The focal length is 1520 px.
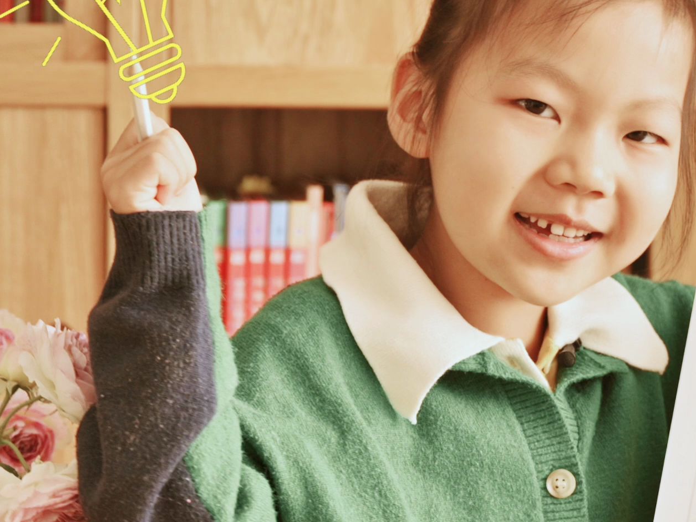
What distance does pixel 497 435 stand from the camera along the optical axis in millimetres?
973

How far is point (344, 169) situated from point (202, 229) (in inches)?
46.2

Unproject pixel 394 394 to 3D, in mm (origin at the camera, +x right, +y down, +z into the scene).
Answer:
(29, 84, 957)

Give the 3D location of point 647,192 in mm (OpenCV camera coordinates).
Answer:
(189, -42, 974)

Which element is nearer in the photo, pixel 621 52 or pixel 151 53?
pixel 621 52

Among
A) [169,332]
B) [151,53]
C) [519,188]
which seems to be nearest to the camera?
[169,332]

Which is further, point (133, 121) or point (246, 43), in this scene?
point (246, 43)

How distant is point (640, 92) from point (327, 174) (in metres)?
1.00

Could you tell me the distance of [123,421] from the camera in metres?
0.75

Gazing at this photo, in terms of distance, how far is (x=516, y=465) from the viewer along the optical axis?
0.97 m

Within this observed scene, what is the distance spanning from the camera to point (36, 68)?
1613 millimetres

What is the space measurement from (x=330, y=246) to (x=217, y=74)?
617 millimetres

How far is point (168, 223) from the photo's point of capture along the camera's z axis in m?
0.76

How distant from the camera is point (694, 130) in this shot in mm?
1106

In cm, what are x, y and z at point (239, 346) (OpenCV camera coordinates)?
(-7, 5, 97)

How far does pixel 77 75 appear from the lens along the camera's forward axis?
161 centimetres

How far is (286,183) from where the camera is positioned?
1.91m

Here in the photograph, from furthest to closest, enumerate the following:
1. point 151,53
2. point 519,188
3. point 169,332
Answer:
1. point 151,53
2. point 519,188
3. point 169,332

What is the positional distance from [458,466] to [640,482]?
15 centimetres

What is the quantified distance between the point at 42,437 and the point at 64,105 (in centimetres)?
71

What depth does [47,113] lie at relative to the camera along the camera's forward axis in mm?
1610

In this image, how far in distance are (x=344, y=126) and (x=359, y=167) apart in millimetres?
55
